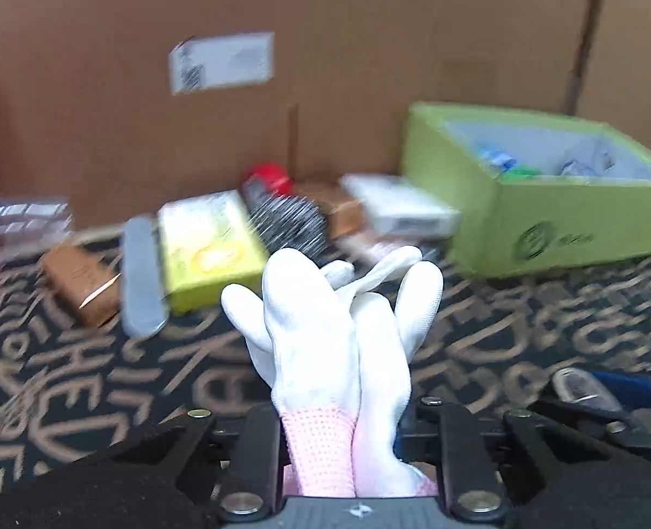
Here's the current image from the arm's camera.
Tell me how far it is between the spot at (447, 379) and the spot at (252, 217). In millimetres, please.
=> About 183 mm, straight-line.
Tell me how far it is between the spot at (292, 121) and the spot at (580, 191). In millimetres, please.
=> About 243 mm, straight-line.
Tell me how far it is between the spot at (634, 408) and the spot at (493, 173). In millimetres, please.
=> About 169 mm, straight-line.
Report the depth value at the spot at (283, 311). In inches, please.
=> Estimated at 4.9 in.
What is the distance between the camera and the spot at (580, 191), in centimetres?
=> That's 25.1 cm.
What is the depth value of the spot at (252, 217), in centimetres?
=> The spot at (252, 217) sits about 30.3 cm away.
